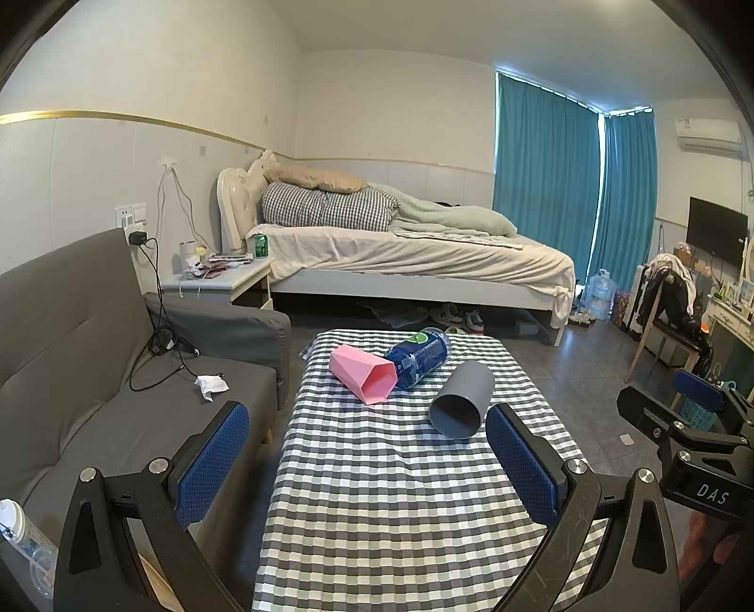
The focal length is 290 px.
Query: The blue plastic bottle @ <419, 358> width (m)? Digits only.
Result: 0.064
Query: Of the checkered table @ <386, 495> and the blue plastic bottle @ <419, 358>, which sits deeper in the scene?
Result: blue plastic bottle
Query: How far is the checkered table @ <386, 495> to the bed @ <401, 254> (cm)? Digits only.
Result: 136.2
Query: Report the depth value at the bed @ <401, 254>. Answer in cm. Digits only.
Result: 150.6
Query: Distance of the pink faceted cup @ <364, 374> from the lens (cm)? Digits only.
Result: 38.8
